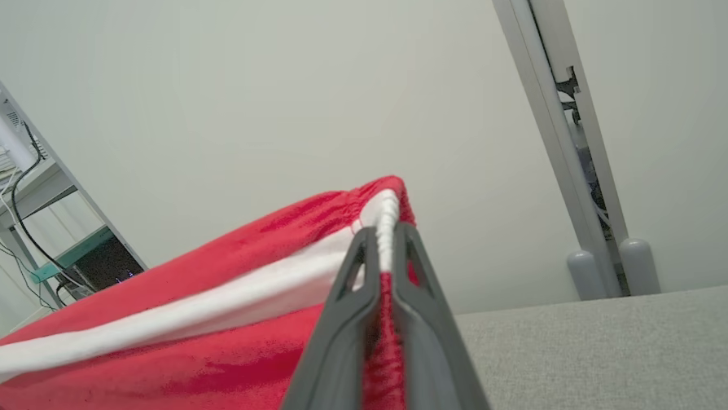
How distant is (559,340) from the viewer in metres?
0.322

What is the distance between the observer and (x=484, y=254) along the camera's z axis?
2.000ft

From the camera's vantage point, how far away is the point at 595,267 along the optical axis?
21.77 inches

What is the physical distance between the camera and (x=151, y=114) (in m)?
0.683

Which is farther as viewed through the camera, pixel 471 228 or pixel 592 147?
pixel 471 228

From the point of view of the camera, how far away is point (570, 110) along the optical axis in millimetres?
458

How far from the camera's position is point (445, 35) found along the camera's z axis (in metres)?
0.462

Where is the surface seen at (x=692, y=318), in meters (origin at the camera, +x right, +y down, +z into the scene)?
(0.236, 0.082, 0.283)

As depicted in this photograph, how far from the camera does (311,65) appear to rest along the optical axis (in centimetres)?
54.2

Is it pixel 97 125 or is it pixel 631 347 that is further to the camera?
pixel 97 125

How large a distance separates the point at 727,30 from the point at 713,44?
0.016m

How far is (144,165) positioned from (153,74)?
0.628 feet

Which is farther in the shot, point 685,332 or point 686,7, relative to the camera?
point 686,7

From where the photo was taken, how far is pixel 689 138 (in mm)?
418

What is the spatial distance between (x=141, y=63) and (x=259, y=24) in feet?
0.772

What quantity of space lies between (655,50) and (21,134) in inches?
48.52

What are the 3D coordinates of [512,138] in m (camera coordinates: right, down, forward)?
(0.189, -0.084, 0.500)

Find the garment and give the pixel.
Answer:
(186,359)
